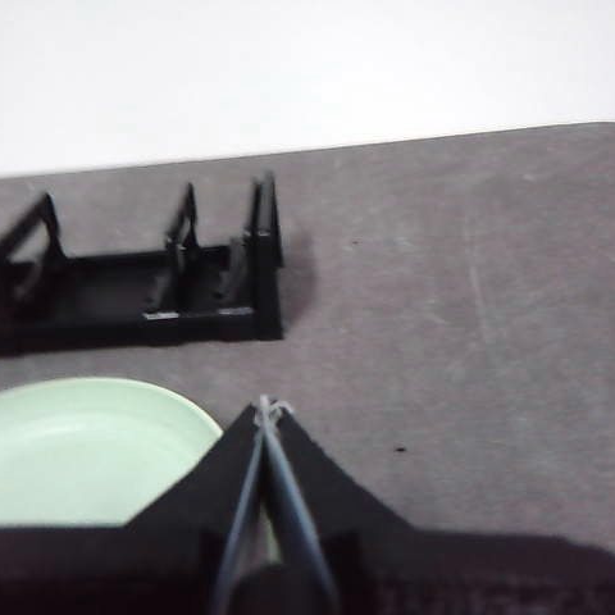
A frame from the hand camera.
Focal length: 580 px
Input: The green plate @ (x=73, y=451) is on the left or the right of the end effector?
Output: left
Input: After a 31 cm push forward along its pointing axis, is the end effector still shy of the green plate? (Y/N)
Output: N
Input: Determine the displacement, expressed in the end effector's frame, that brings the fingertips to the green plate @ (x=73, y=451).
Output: left: 10.6 cm, then down: 11.5 cm, then forward: 14.9 cm
